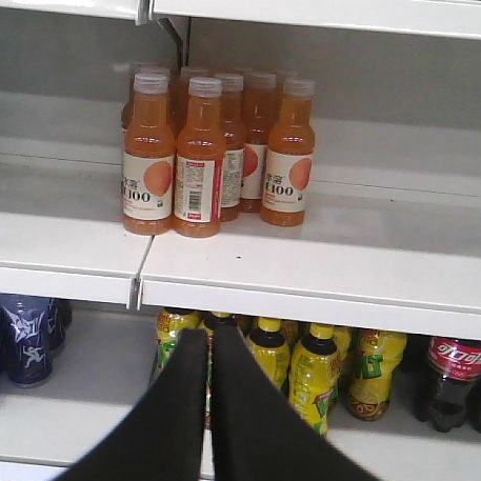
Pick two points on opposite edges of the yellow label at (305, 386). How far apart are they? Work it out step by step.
True size: about 5.7 cm
Edges: (290, 384), (332, 392)
Size in the image = sqrt((332 - 290)^2 + (392 - 384)^2) = 43 px
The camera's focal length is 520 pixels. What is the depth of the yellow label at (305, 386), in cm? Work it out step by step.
Distance = focal length * true size / size in the image = 520 * 5.7 / 43 = 68.9 cm
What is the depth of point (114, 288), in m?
0.59
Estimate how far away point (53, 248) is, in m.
0.63
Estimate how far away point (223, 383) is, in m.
0.09
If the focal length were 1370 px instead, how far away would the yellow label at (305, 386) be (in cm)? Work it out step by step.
Distance = focal length * true size / size in the image = 1370 * 5.7 / 43 = 181.6 cm
